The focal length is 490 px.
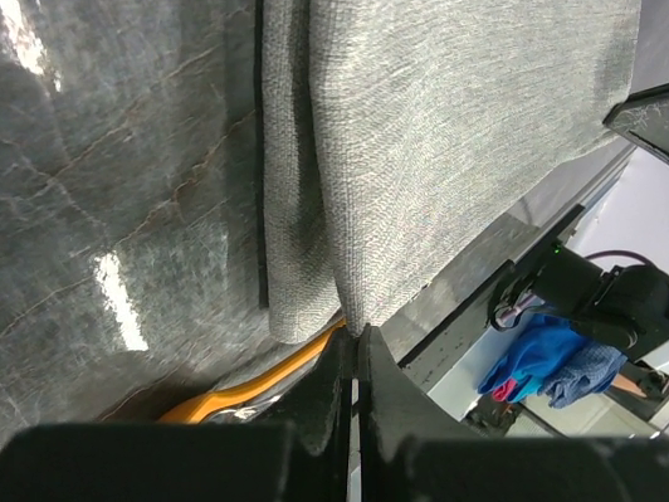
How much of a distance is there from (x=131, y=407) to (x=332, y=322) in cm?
9.3

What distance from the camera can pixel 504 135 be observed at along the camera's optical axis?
0.708 feet

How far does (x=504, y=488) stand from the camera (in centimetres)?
3.0

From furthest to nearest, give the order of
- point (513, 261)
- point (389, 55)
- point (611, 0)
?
point (513, 261) > point (611, 0) > point (389, 55)

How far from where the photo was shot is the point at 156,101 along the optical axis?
0.10 m

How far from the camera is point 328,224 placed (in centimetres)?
13.7

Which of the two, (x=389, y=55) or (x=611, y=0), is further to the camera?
(x=611, y=0)

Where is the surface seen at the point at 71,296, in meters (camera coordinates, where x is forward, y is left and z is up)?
(0.110, 0.058, -0.010)

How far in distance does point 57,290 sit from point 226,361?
0.08m

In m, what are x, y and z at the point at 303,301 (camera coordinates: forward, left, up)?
(0.162, 0.010, -0.017)

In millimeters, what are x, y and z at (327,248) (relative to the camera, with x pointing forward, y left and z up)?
(154, 2, 1)

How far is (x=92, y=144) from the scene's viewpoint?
3.74 inches

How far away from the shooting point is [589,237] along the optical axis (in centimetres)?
81.6

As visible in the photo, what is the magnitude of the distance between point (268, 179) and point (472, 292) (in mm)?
314

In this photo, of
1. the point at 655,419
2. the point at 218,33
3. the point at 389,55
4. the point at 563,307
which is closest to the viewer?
the point at 218,33

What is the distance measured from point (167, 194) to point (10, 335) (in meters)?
0.04

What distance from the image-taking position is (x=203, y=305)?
14.7 cm

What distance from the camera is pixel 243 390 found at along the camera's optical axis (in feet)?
0.58

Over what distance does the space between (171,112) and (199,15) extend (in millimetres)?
20

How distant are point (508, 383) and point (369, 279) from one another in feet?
3.18

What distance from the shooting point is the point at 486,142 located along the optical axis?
20.4 centimetres

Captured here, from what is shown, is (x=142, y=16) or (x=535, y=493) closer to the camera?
(x=535, y=493)

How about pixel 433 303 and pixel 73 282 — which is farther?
pixel 433 303
